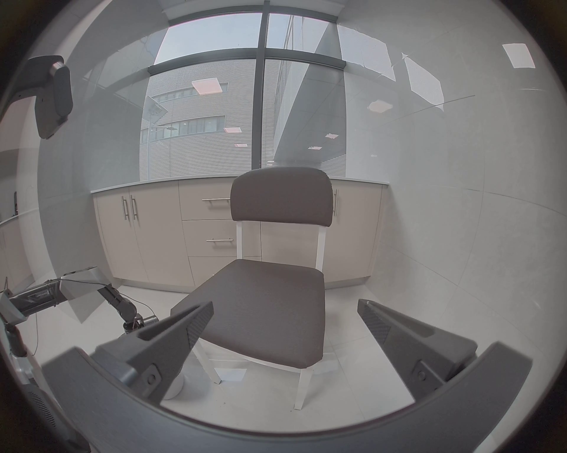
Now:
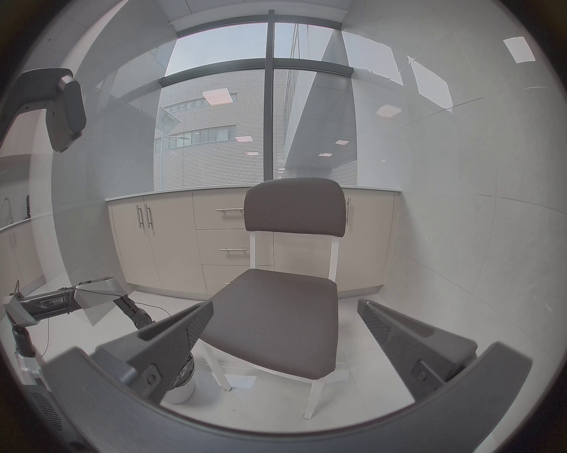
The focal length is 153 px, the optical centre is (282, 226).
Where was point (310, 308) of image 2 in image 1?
[297, 297]
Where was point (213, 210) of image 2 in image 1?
[200, 200]
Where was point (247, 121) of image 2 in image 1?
[236, 112]
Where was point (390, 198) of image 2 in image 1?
[378, 191]
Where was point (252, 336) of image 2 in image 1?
[239, 325]
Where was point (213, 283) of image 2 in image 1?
[200, 276]
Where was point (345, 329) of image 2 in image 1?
[333, 320]
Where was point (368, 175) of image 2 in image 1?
[357, 168]
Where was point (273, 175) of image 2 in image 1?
[261, 167]
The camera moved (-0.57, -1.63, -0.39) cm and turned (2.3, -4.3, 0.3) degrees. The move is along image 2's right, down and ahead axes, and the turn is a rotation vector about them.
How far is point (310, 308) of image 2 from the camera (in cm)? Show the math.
Same point in image 1: (297, 297)
Lens distortion: too large to triangulate
Estimated depth ~ 37.2 cm
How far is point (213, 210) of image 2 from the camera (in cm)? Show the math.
Same point in image 1: (200, 200)
Lens distortion: too large to triangulate
Estimated depth ~ 78.8 cm
